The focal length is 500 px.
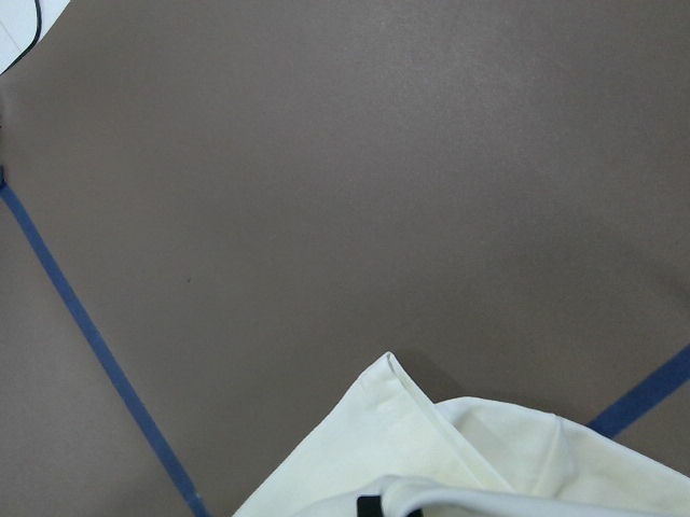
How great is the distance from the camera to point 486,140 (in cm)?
23.3

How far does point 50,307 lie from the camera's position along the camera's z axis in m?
0.32

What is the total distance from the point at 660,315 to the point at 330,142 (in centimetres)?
17.0

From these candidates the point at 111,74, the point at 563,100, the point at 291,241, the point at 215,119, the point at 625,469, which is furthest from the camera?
the point at 111,74

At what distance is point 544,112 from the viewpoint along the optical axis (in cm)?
22.5

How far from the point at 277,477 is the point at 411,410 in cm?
7.8

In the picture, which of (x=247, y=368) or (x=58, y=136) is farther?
(x=58, y=136)

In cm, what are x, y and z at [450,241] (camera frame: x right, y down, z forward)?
(4.9, -0.7, 23.5)

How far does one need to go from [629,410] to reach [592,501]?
0.04m

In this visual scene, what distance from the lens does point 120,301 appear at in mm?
303

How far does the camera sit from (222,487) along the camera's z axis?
0.871 feet

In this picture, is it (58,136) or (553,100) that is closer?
(553,100)

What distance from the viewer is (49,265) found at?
0.33 meters

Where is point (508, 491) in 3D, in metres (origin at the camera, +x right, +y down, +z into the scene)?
(0.066, 0.097, 0.204)

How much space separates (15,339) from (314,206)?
231 mm

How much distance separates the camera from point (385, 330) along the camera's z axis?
242 mm

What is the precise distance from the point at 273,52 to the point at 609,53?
0.558 ft

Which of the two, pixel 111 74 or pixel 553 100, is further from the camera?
pixel 111 74

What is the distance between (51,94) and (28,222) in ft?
0.29

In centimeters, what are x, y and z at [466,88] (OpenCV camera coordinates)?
(5.7, -8.1, 23.9)

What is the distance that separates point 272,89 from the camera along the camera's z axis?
277 millimetres

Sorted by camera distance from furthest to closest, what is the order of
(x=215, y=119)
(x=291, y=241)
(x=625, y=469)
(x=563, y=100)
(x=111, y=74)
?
1. (x=111, y=74)
2. (x=215, y=119)
3. (x=291, y=241)
4. (x=563, y=100)
5. (x=625, y=469)

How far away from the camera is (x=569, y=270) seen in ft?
0.71
